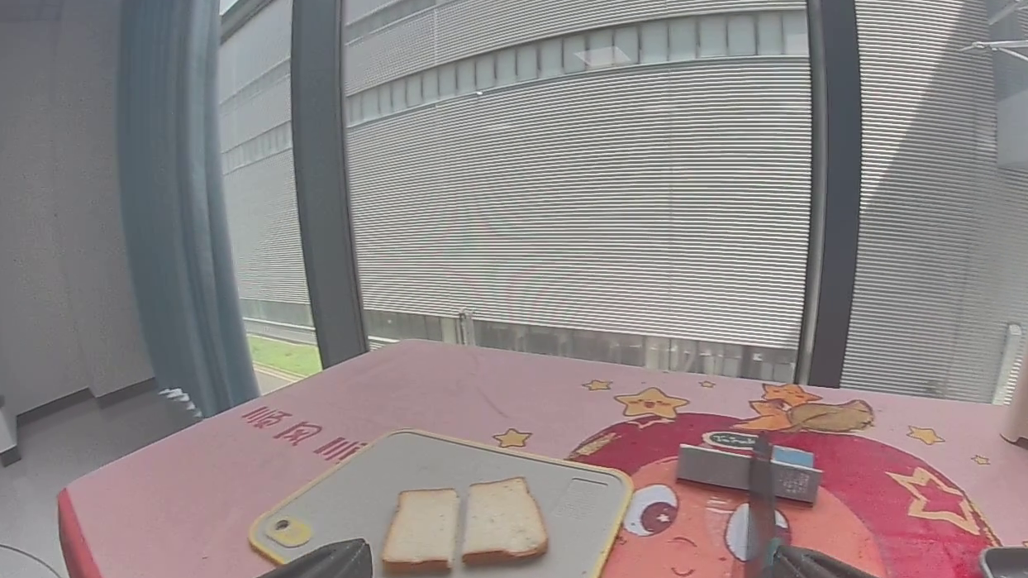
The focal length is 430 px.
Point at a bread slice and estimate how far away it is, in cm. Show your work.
Pixel: (506, 531)
Opposite edges: (465, 523), (542, 517)
Apparent size = √((542 − 465)² + (523 − 517)²) = 77 px
Physical size ≈ 5.3 cm
Distance = focal length × physical size / apparent size = 430 × 5.3 / 77 = 29.6 cm
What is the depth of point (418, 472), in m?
0.356
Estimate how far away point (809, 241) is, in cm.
80.2
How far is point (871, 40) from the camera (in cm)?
60.4
